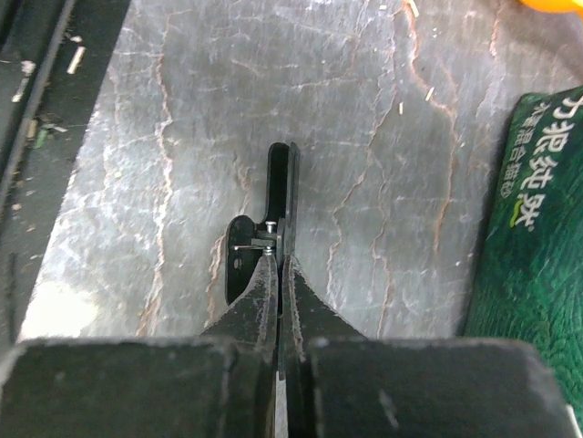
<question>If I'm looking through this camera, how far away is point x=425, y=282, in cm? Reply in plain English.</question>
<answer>Estimated at 21.9cm.</answer>
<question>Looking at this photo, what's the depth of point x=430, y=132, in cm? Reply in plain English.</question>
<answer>Looks like 21.6cm.</answer>
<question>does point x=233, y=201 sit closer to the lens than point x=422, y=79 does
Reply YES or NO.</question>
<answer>YES</answer>
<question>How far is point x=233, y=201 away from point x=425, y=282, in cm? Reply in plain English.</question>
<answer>~11.8cm</answer>
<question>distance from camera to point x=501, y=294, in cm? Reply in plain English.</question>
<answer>19.7cm or so.</answer>
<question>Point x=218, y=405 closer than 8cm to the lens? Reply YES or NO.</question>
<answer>YES</answer>
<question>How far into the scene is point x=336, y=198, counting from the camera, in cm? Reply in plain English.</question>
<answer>I'd estimate 19.4cm.</answer>
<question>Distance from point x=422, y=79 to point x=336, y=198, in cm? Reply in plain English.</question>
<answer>~8.3cm</answer>
